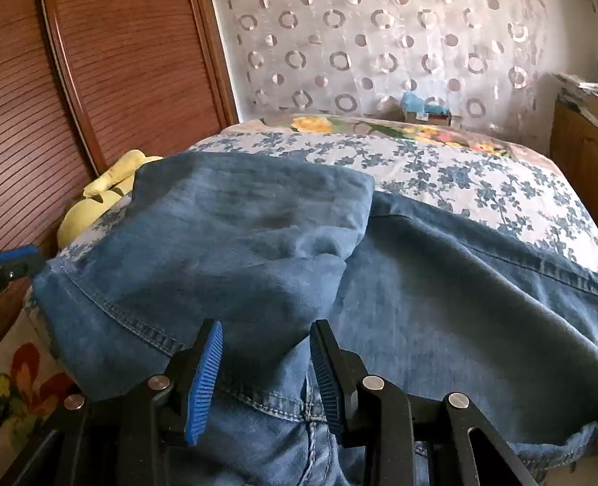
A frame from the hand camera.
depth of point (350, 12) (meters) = 1.55
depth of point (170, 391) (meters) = 0.07
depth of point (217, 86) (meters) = 1.27
